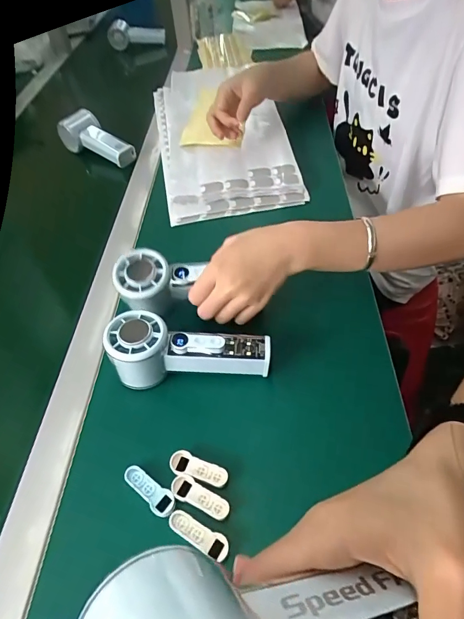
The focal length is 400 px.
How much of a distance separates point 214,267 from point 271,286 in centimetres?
5.9

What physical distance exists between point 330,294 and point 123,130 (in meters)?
1.138

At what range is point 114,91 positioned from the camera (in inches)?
48.10

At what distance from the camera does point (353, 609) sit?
0.474 ft

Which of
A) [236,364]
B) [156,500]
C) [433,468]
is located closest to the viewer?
[433,468]

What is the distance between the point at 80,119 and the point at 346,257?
0.562 metres

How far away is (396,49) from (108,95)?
99.9 centimetres

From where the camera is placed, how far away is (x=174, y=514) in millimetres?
312

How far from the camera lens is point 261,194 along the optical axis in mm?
581

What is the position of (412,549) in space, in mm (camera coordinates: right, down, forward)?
(69, 92, 153)

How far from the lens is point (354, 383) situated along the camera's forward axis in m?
0.454

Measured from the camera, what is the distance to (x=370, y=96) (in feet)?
1.938

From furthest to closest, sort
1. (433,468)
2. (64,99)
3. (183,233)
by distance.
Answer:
1. (64,99)
2. (183,233)
3. (433,468)

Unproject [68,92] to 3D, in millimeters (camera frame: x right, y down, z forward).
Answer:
(-509, -677, 1244)

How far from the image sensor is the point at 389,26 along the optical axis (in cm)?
50.5

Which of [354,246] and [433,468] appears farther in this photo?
[354,246]

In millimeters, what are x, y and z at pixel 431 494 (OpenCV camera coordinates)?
(86, 80, 172)

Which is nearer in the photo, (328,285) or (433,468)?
(433,468)

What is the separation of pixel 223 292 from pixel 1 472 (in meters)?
1.145

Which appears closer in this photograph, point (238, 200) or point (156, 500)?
point (156, 500)

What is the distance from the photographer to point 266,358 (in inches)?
14.54

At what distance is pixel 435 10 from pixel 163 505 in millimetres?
601

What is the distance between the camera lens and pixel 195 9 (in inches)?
40.28
